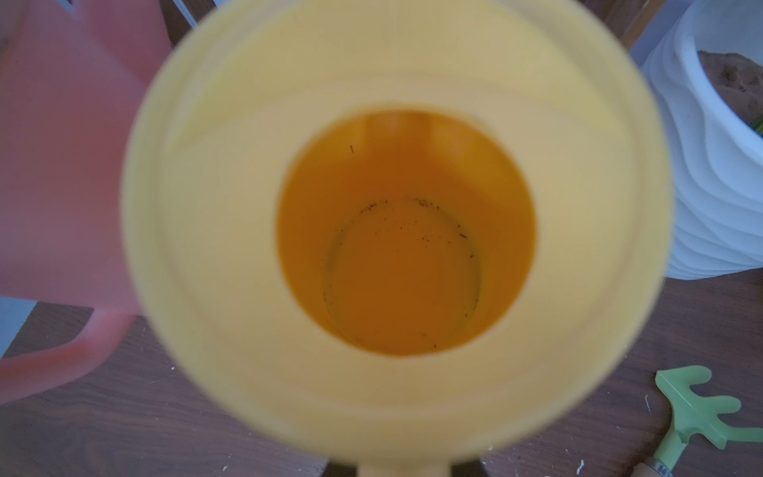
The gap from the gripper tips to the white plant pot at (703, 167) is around 24.1 centimetres.
